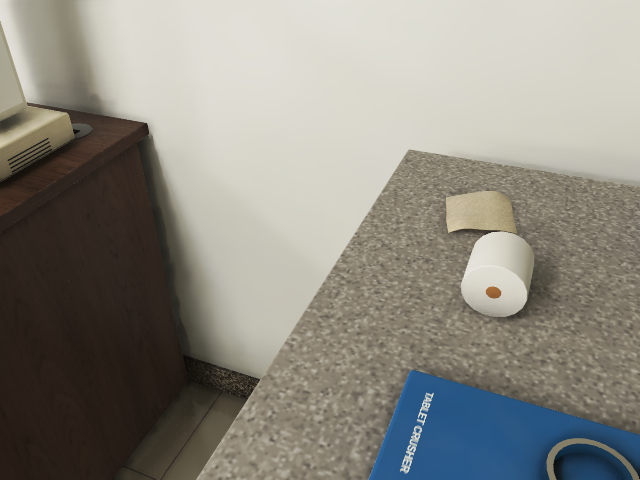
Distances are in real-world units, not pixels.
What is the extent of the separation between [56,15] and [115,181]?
0.326 metres

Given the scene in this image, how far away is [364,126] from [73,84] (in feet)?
2.018

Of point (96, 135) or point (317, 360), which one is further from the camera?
point (96, 135)

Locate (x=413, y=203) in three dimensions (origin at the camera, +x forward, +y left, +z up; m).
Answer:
(0.673, -0.108, 0.042)

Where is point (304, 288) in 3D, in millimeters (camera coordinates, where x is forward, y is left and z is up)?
(1228, 33, -102)

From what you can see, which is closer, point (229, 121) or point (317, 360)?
point (317, 360)

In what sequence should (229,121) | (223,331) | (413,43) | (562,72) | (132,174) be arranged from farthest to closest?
(223,331), (132,174), (229,121), (413,43), (562,72)

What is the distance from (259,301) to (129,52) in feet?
1.895

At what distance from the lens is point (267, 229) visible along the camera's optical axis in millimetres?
1177

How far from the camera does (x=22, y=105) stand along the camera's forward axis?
1004 millimetres

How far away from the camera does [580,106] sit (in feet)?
2.685

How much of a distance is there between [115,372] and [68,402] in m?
0.132

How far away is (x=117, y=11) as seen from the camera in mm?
1032

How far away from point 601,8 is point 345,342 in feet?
1.868

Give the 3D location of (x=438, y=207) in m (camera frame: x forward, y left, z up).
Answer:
(0.665, -0.135, 0.037)

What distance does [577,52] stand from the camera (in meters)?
0.783

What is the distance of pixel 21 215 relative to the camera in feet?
2.978

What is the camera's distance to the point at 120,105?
3.772ft

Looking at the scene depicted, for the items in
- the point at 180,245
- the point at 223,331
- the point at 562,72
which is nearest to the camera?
the point at 562,72

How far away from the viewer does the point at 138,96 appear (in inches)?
44.07

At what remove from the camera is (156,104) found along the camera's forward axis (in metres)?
1.113

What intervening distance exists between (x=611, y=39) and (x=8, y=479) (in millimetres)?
1171

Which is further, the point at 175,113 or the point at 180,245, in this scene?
the point at 180,245
